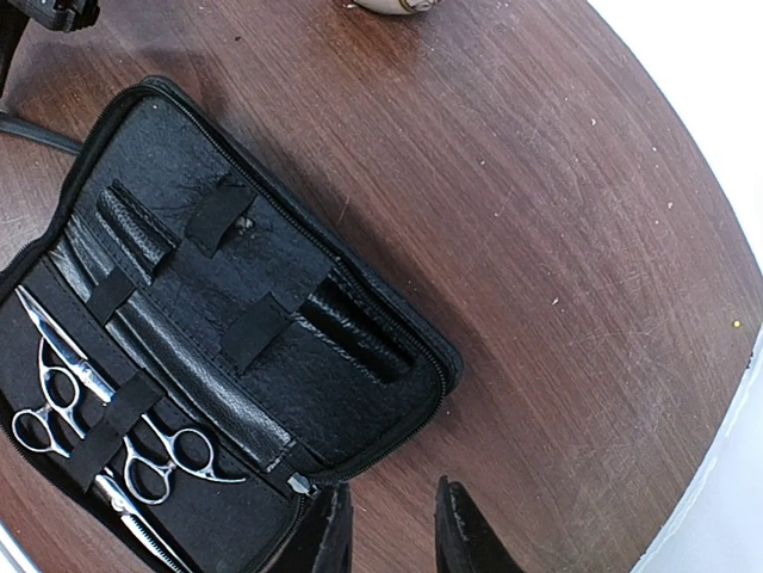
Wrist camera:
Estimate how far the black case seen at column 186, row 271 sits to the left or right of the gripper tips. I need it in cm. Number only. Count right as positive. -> -10.1
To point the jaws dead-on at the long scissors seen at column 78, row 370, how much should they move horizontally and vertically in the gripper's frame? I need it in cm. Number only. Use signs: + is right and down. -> [-16.6, 2.3]
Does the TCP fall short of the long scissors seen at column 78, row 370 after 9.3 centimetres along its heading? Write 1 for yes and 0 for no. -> 0
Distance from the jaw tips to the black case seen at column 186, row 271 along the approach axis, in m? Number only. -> 0.107
